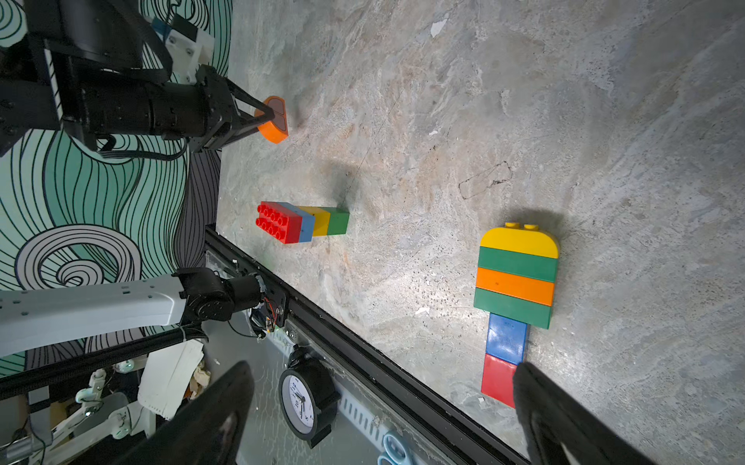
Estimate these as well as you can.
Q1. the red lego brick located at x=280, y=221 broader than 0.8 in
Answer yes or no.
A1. Yes.

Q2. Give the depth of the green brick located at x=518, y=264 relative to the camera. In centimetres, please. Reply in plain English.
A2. The z-distance from the camera to the green brick located at x=518, y=264 is 23.5 cm.

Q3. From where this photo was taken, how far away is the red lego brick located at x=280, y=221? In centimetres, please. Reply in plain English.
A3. The z-distance from the camera to the red lego brick located at x=280, y=221 is 30.5 cm.

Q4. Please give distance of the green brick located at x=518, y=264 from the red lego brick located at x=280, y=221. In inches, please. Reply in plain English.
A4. The straight-line distance between the green brick located at x=518, y=264 and the red lego brick located at x=280, y=221 is 9.9 in.

